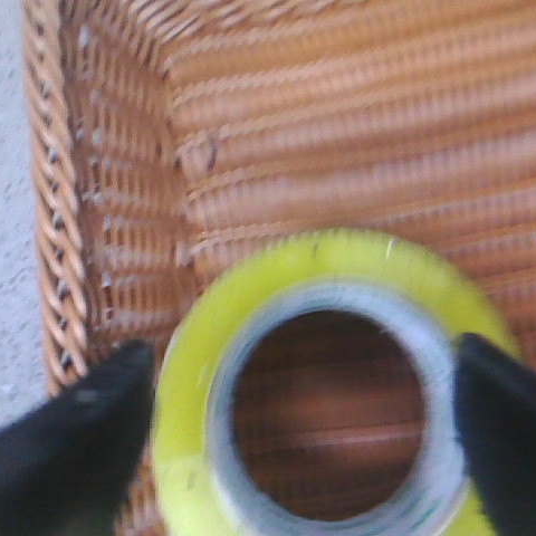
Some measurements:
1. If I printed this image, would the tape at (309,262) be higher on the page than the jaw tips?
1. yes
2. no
1
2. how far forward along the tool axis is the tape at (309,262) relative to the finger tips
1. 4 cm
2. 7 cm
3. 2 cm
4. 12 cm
2
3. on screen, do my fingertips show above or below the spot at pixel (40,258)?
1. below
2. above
1
